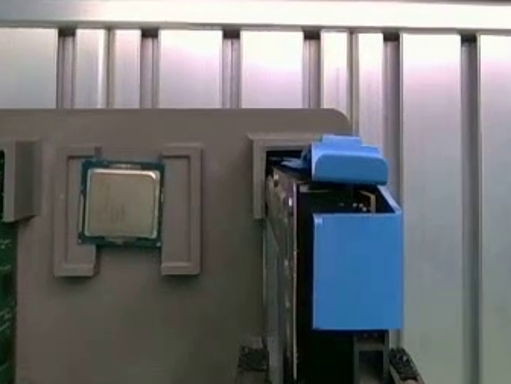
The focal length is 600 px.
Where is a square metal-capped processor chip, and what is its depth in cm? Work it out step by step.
Location: (122, 198)
Edges: (118, 246), (123, 162)
Span in the image = √((123 - 118)² + (246 - 162)²) = 84 px
Physical span ≈ 3.7 cm
Depth = focal length · physical span / span in the image = 600 · 3.7 / 84 = 26.4 cm
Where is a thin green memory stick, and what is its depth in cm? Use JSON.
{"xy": [0, 371], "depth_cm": 25.5}
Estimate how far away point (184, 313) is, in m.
0.276
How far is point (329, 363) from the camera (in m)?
0.121
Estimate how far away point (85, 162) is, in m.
0.268
